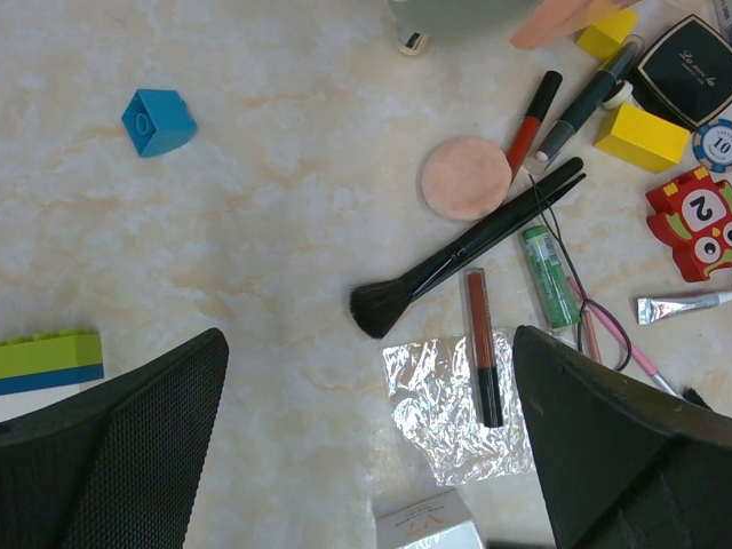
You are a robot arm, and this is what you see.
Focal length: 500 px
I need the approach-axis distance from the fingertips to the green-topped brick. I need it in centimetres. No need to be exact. 7 centimetres
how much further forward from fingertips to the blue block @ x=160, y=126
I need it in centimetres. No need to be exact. 19 centimetres
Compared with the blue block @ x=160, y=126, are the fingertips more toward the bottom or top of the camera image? bottom
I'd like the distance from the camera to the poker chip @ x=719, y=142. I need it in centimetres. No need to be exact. 35 centimetres
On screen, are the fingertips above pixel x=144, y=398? yes
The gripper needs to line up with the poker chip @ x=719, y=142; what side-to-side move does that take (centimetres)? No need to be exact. 25 centimetres to the right
